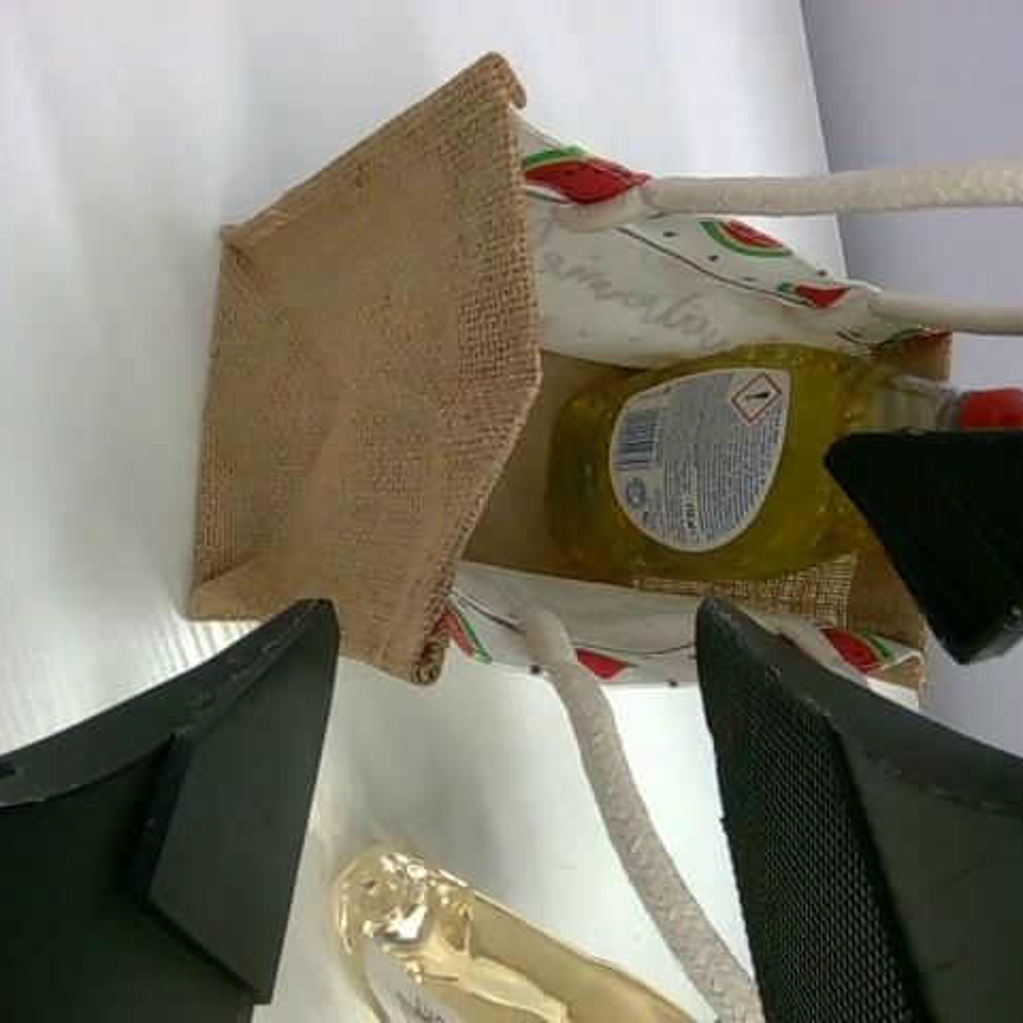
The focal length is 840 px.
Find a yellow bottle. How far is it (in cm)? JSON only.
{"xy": [689, 474], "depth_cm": 31.8}
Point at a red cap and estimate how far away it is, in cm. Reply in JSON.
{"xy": [987, 410], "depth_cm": 24.2}
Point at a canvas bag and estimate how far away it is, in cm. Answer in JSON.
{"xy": [386, 393], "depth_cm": 22.3}
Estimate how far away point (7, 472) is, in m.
0.249
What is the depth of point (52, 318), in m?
0.258
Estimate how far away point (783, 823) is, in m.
0.101
